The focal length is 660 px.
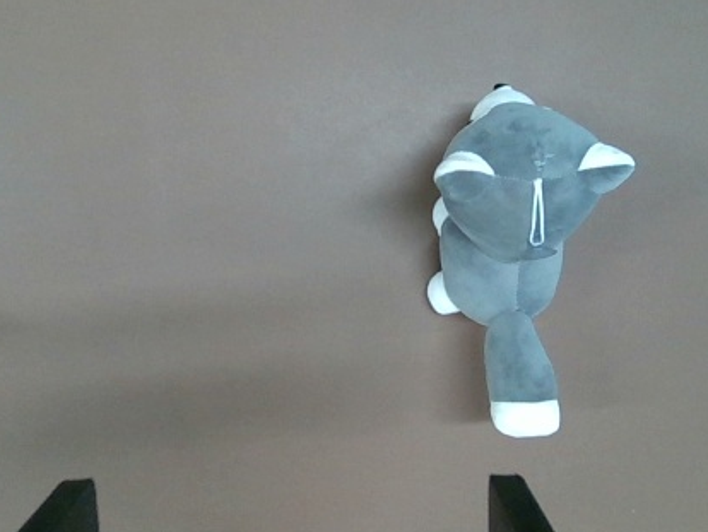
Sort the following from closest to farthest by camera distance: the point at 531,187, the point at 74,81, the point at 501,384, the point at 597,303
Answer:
the point at 531,187
the point at 501,384
the point at 74,81
the point at 597,303

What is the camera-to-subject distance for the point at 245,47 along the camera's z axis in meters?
0.585

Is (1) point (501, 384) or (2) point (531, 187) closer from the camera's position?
(2) point (531, 187)

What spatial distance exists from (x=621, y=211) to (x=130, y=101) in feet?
1.507

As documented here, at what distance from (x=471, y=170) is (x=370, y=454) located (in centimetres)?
30.9

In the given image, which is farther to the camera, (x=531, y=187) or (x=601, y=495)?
(x=601, y=495)

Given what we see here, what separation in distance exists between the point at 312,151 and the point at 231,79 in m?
0.097

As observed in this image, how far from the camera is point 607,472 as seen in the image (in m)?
0.640

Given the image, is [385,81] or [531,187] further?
[385,81]

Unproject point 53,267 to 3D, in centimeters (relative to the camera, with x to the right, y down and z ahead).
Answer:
(-27.6, 0.1, 60.1)

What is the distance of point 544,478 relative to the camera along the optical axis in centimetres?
63.9

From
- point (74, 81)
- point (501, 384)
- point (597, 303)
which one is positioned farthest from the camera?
point (597, 303)

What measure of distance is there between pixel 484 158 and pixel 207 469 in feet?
1.280

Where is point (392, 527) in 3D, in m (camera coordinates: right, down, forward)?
(0.036, 0.250, 0.639)

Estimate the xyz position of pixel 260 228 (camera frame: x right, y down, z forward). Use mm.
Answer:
(-85, -35, 604)

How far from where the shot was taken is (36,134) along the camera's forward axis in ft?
1.926

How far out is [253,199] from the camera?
60.0 cm

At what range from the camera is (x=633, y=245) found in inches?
24.30

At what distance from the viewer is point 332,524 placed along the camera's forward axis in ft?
2.090

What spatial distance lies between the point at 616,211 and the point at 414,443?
0.940 feet

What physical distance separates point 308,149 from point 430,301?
178mm

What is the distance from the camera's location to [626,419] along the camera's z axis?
0.635 metres

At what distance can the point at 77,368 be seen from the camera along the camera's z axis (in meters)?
0.612
